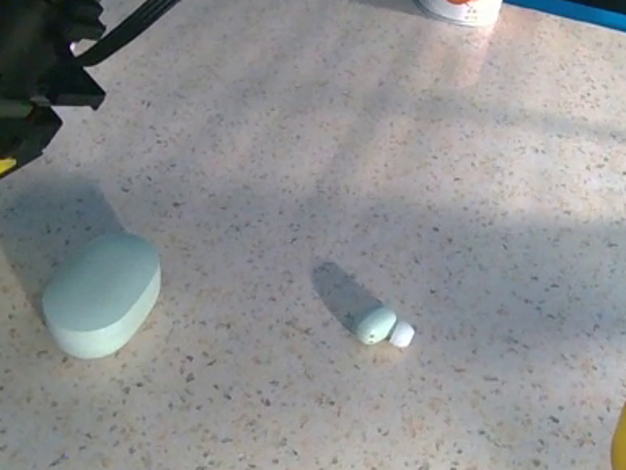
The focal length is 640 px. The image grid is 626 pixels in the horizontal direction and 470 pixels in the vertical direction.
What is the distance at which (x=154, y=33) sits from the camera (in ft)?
1.59

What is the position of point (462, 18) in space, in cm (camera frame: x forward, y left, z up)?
(54.4, -12.9, 18.7)

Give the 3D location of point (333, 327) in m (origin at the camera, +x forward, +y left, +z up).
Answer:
(0.301, -0.009, -0.043)

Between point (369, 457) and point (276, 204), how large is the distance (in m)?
0.15

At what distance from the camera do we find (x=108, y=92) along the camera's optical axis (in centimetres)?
42.0

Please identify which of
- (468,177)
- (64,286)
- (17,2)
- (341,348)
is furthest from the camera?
(468,177)

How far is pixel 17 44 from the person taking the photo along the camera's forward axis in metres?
0.23

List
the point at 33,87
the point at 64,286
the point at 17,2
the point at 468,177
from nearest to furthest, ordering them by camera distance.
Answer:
the point at 17,2
the point at 33,87
the point at 64,286
the point at 468,177

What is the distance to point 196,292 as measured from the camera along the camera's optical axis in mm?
306

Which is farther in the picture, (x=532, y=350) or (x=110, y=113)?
(x=110, y=113)

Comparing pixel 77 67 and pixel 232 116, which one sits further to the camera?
pixel 232 116

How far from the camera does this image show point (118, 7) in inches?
20.05

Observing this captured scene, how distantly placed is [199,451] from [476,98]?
323 mm

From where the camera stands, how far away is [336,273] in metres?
0.33

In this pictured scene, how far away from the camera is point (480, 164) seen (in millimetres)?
405

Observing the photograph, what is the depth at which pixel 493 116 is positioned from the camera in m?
0.45

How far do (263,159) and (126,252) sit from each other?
126mm

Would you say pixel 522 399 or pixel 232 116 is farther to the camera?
pixel 232 116

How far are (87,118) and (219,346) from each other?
7.68 inches

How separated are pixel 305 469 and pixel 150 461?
2.35 inches

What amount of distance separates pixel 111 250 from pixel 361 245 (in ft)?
0.43

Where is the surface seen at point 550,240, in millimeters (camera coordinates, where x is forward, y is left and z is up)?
(360, -132, -3)

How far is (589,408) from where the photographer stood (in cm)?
28.5
